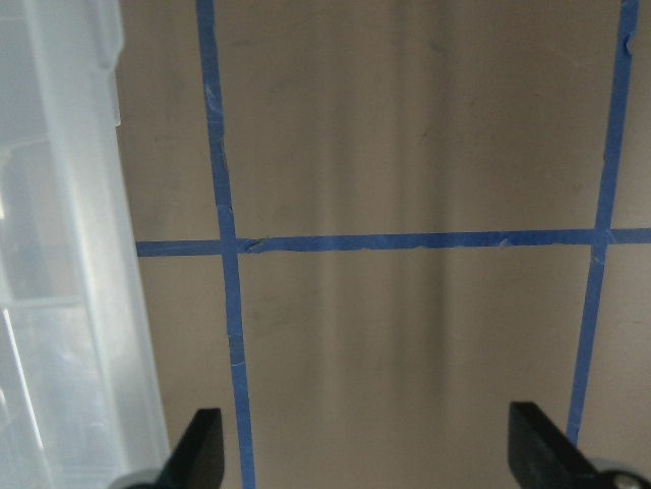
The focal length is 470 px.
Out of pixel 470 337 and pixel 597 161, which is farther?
pixel 470 337

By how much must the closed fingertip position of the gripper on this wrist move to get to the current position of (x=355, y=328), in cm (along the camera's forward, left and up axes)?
(15.6, -0.7, 0.2)

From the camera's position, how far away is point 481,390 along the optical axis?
13.01 inches

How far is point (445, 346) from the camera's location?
0.32 metres

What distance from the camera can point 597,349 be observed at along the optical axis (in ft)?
1.05

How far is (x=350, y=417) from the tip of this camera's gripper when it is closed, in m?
0.19

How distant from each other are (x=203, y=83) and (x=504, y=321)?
0.24 metres

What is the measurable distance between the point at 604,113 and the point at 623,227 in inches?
2.87

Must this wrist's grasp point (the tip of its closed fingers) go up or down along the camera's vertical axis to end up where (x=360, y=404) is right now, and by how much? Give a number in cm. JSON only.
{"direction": "down", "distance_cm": 5.5}

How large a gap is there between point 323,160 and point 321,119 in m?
0.02

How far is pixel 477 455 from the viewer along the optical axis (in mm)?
346

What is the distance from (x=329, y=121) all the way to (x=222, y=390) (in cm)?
19.5

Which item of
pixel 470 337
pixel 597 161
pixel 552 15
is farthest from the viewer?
pixel 470 337

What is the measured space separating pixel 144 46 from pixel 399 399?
0.28 meters

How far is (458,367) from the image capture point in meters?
0.33

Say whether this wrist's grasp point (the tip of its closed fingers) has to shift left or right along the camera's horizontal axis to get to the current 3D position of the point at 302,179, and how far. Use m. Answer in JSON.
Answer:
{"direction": "left", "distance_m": 0.027}

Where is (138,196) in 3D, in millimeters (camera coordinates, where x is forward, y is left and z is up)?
(290, 116, 30)

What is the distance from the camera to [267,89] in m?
0.27

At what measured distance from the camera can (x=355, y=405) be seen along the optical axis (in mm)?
333

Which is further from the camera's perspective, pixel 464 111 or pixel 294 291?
pixel 294 291

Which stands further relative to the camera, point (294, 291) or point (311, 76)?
point (294, 291)

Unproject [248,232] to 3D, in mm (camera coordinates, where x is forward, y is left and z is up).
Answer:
(297, 50, 7)

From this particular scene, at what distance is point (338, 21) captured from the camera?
0.26 metres

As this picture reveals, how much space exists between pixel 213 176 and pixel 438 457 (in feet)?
0.84

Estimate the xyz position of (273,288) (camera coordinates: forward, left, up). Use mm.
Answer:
(308, 35, -29)

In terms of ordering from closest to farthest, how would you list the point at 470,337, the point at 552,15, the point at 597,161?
the point at 552,15 → the point at 597,161 → the point at 470,337

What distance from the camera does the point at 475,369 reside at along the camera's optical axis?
1.068ft
